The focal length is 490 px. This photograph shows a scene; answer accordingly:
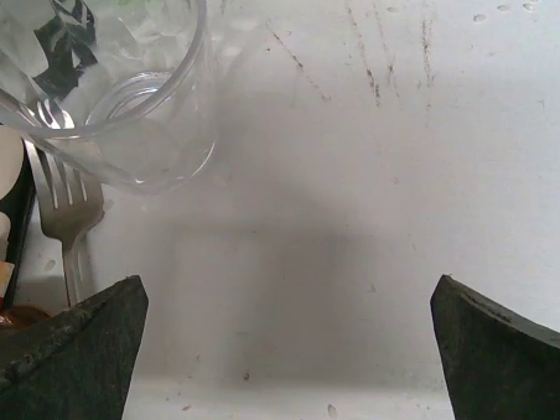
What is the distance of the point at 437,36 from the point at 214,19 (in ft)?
0.336

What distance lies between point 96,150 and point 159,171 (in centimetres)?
3.8

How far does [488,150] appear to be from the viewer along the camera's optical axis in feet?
0.663

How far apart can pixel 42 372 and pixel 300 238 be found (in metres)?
0.124

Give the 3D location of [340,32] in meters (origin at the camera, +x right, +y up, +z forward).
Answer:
(0.027, 0.080, 0.226)

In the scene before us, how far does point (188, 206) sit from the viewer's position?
0.202 meters

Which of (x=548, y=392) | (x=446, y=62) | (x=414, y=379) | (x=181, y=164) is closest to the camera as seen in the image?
(x=548, y=392)

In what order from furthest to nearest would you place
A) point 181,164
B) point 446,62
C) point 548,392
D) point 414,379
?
point 446,62, point 181,164, point 414,379, point 548,392

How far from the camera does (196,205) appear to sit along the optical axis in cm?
20.2

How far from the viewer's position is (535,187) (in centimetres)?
19.6

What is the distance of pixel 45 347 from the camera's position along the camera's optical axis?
0.086 meters

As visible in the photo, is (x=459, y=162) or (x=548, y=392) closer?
(x=548, y=392)

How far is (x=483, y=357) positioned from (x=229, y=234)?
4.50 inches

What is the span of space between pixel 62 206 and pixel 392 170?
138mm

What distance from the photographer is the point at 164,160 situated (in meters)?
0.186

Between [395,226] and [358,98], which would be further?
[358,98]

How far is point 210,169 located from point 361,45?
0.290ft

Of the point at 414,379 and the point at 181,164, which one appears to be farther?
the point at 181,164

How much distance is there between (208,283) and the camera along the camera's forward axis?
0.191 metres

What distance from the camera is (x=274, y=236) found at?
0.643 ft

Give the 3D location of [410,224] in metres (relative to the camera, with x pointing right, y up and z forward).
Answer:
(0.051, -0.006, 0.194)

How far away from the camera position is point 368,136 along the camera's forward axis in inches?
8.18

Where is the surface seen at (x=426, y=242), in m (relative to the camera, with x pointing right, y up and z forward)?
(0.057, -0.013, 0.191)
